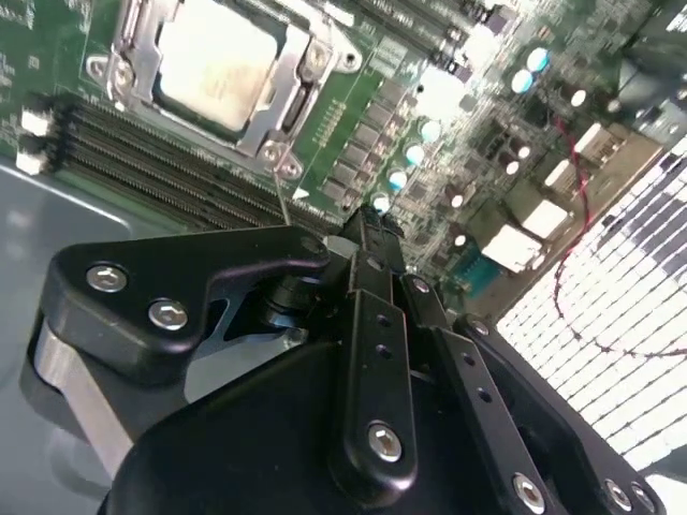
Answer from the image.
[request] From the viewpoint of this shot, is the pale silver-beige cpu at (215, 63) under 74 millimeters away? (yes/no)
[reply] no
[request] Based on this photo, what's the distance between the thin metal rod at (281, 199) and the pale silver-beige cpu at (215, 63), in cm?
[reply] approx. 6.6 centimeters
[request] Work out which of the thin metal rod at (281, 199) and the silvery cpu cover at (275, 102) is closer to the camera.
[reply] the silvery cpu cover
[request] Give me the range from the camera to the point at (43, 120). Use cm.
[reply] approx. 17.9 centimeters
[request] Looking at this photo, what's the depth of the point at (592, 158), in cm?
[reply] approx. 18.0 centimeters
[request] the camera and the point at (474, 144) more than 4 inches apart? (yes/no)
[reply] yes
